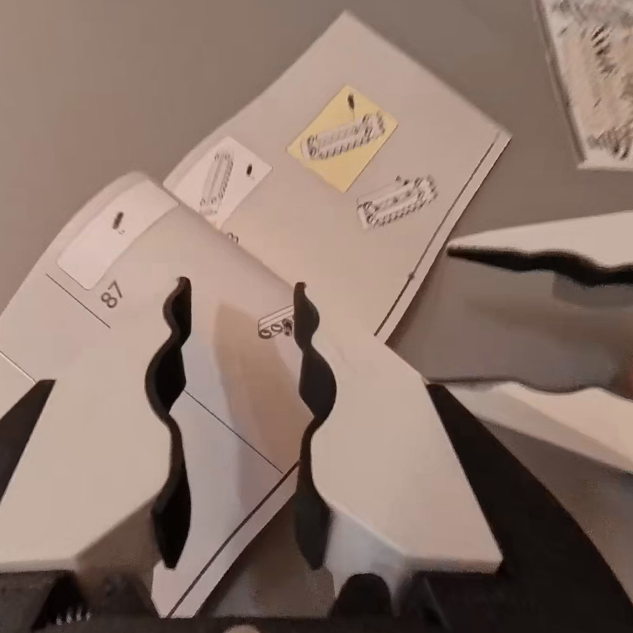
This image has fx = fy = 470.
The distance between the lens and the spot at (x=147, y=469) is 72 millimeters.
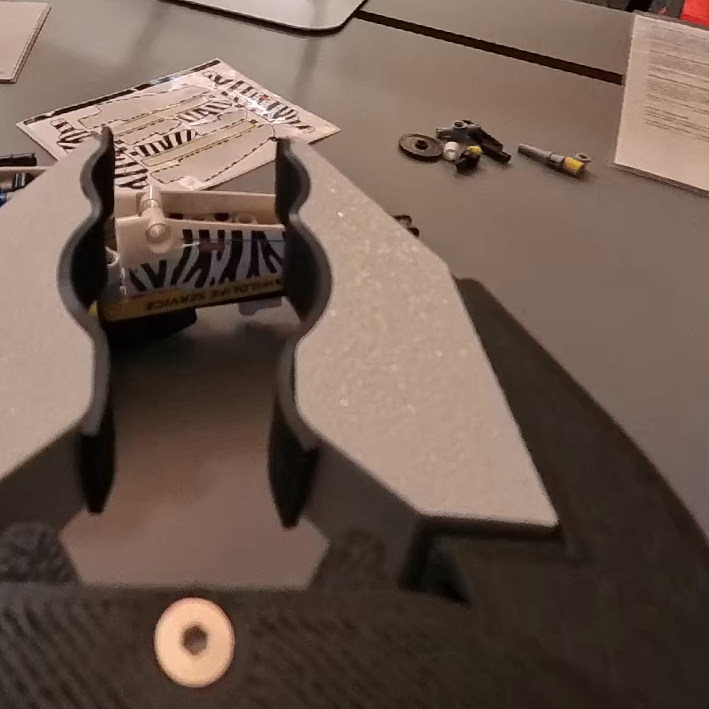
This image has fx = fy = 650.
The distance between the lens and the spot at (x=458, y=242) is 304 millimeters.
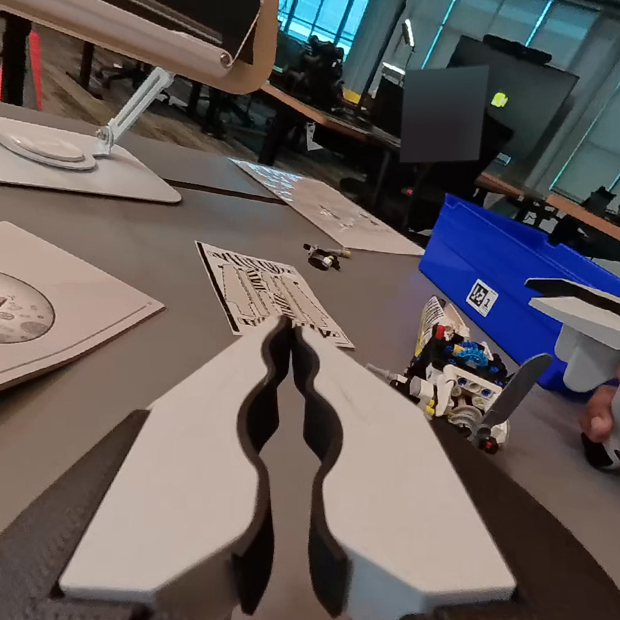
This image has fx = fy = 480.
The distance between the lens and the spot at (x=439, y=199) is 2648 millimeters.
